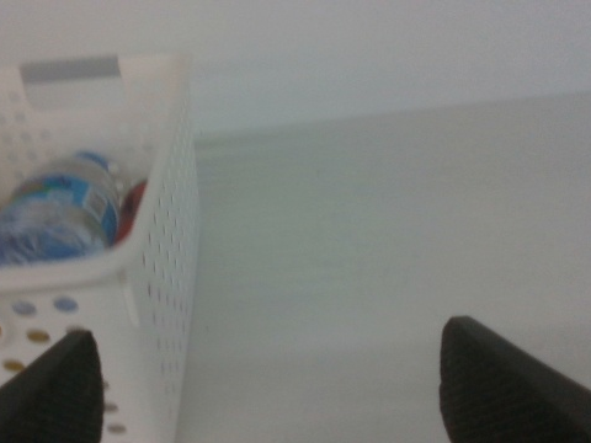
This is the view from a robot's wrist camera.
The point at (530, 399) appears at a camera distance of 8.8cm.
The distance between the lens and the point at (344, 374) is 32.0cm.
A string stretched from the point at (480, 58) to the point at (450, 385) would measure 57.9cm.
The Euclidean distance from the point at (296, 334) to the point at (344, 374) measures 4.5cm.
